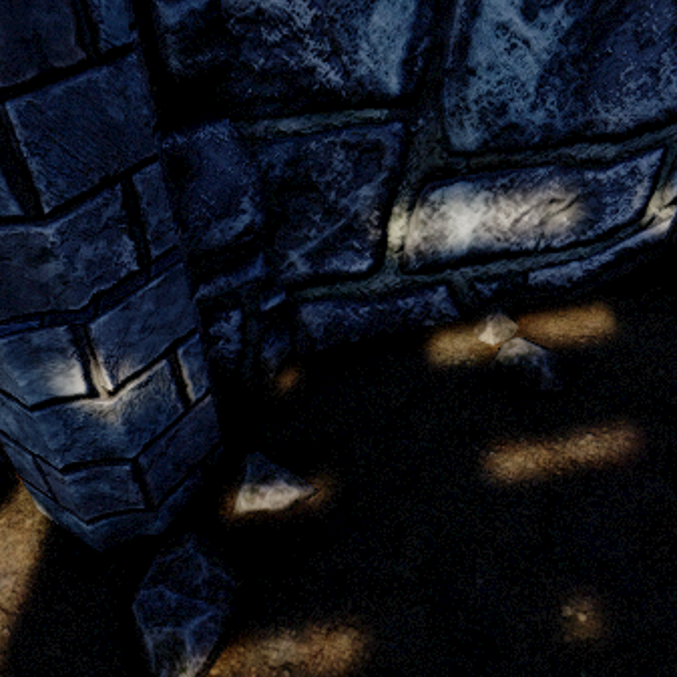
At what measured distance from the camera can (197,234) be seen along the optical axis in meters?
1.93

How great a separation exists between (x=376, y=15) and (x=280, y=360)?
3.91ft

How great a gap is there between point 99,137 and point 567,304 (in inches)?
73.8

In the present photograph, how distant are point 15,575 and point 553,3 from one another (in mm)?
2375

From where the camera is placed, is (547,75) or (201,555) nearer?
(201,555)

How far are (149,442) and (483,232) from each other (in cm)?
133

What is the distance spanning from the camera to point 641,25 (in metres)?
1.94

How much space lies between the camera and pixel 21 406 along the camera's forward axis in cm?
164

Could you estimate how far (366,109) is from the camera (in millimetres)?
1923

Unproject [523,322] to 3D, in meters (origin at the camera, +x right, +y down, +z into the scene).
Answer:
(0.70, -0.06, 2.48)

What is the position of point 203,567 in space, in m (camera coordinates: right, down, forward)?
(-0.38, 0.64, 1.78)

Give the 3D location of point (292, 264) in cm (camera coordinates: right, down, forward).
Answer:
(-16, -26, 221)

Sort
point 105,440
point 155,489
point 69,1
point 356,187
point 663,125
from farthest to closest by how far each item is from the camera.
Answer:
point 663,125
point 356,187
point 155,489
point 105,440
point 69,1

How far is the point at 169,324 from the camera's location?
68.2 inches

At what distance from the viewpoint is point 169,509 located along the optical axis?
2.02 m

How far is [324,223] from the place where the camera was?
2.14 metres

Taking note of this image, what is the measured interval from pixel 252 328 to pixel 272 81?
831 mm

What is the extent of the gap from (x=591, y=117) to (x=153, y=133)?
4.55ft

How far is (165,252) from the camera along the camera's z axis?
64.1 inches

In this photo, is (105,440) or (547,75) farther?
(547,75)

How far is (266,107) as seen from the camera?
1.86 metres

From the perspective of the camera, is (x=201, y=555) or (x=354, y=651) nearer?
(x=354, y=651)

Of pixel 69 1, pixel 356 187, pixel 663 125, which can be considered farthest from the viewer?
pixel 663 125
